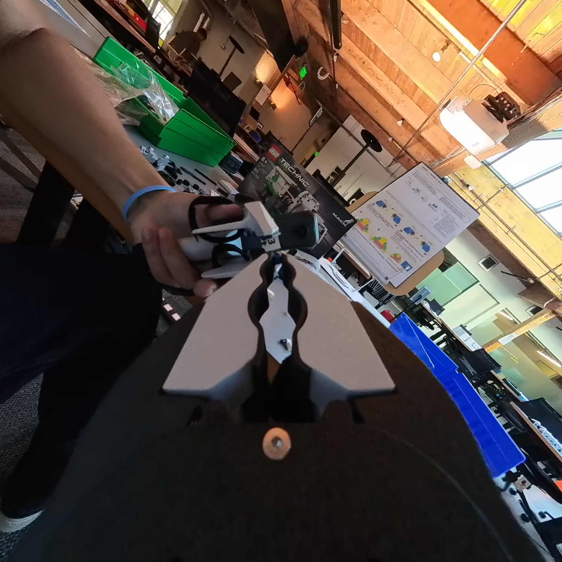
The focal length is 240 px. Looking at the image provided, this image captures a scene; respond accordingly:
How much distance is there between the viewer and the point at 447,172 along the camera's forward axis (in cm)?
486.0

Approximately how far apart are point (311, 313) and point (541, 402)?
5.62 meters

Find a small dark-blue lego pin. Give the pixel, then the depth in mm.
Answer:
(276, 259), 134 mm

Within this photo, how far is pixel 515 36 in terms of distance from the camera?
260.3 cm

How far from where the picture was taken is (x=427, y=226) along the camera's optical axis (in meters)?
0.80

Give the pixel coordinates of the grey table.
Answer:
[210, 174]

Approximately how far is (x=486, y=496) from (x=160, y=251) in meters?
0.25

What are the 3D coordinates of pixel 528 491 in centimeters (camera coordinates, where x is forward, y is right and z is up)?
(278.4, 291.9, -248.7)

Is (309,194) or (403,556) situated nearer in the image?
(403,556)

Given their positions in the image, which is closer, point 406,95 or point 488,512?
point 488,512

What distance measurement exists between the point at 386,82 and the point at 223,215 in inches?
258.59

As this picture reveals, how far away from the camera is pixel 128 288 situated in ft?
1.24

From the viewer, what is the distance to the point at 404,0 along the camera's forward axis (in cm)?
328.8

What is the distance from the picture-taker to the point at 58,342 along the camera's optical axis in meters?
0.30

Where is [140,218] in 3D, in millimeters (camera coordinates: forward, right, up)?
(260, -155, 69)

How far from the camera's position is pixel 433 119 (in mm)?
4720

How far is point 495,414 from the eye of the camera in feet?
15.21

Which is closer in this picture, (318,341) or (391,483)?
(391,483)

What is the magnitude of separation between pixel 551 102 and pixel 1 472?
4.26m
